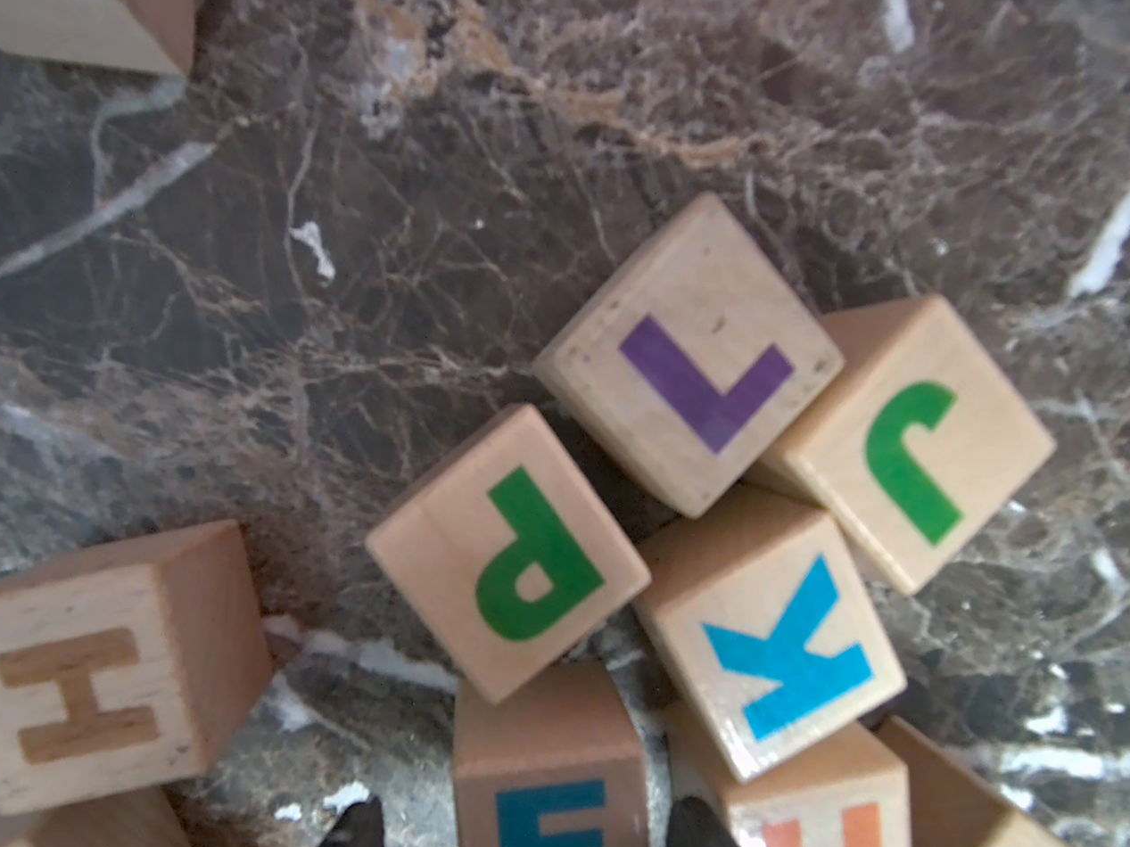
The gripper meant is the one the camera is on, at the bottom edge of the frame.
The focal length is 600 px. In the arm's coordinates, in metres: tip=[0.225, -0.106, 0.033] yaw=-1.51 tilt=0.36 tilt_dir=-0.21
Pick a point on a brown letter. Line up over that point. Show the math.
Brown letter: at (63, 663)
Going straight down, the gripper lands at: (516, 825)
Gap right in the image ~ -0.061 m
Gap up in the image ~ 0.030 m
Image right, in the arm's axes = (cos(yaw), sin(yaw)) = (cos(-1.51), sin(-1.51)) = (0.061, -0.998)
Image up, in the arm's axes = (-sin(yaw), cos(yaw)) = (0.998, 0.061)
Move = gap right * image right + gap up * image up = -0.061 * (0.061, -0.998) + 0.030 * (0.998, 0.061) = (0.026, 0.063) m
New position = tip + move = (0.225, -0.106) + (0.026, 0.063) = (0.251, -0.043) m
Distance to move = sqrt(0.026**2 + 0.063**2) = 0.068 m
Lined up before moving (within 0.02 m)? 0.068 >= 0.02, so no
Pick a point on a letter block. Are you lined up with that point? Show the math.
Letter block: at (694, 355)
Going straight down, the gripper lands at: (516, 825)
Gap right in the image ~ 0.024 m
Gap up in the image ~ 0.068 m
Image right, in the arm's axes = (cos(yaw), sin(yaw)) = (cos(-1.51), sin(-1.51)) = (0.061, -0.998)
Image up, in the arm's axes = (-sin(yaw), cos(yaw)) = (0.998, 0.061)
Move = gap right * image right + gap up * image up = 0.024 * (0.061, -0.998) + 0.068 * (0.998, 0.061) = (0.069, -0.020) m
New position = tip + move = (0.225, -0.106) + (0.069, -0.020) = (0.294, -0.126) m
Distance to move = sqrt(0.069**2 + (-0.020)**2) = 0.072 m
Lined up (within 0.02 m)? 0.072 >= 0.02, so no
